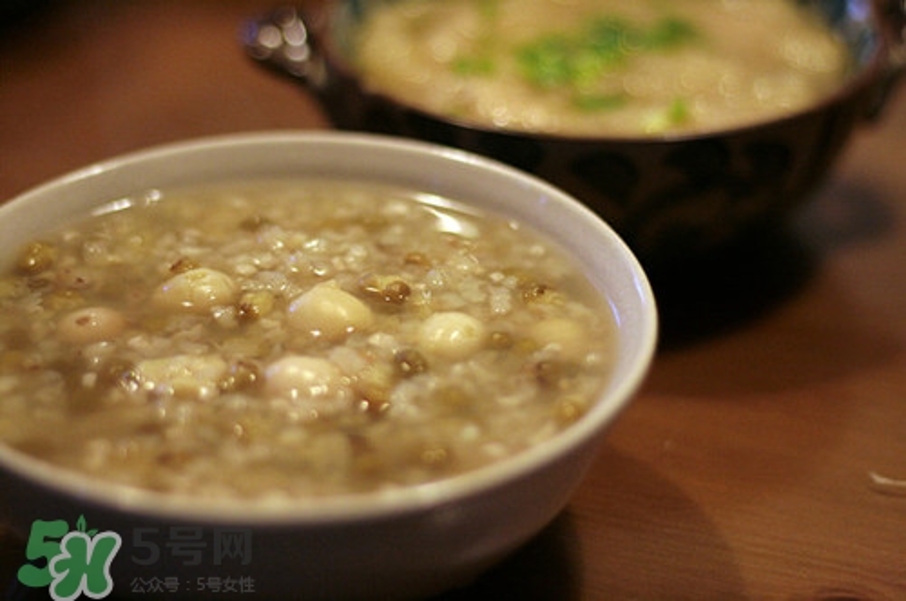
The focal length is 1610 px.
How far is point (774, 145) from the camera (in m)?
0.367
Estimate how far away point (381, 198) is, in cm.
35.6
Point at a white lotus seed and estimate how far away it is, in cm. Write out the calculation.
Pixel: (183, 375)
Edge pixels: (136, 375), (223, 375)
Size in the image = 223 - 136 = 87 px
Physical size: about 1.6 cm
Distance from the camera = focal length * physical size / size in the image = 1610 * 1.6 / 87 = 29.6 cm
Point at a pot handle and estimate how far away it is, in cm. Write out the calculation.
Pixel: (287, 46)
Edge pixels: (252, 20), (327, 80)
Size in the image = sqrt((327 - 252)^2 + (80 - 20)^2) = 96 px
Physical size: about 2.4 cm
Distance from the camera = focal length * physical size / size in the image = 1610 * 2.4 / 96 = 40.2 cm
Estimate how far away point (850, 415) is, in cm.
35.8
